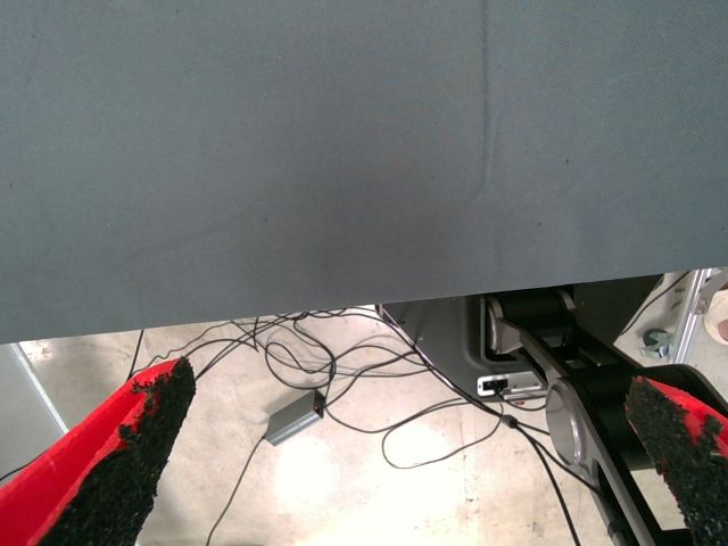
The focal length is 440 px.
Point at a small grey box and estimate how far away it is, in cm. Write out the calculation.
Location: (302, 412)
Endpoints: (266, 433), (324, 400)
Size in the image = √((324 - 266)² + (433 - 400)²) = 67 px
Real size ≈ 21.5 cm
Distance = focal length × real size / size in the image = 440 × 21.5 / 67 = 141.2 cm
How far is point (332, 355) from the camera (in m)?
1.396
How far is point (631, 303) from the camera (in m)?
0.964
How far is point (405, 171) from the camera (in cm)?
24.1
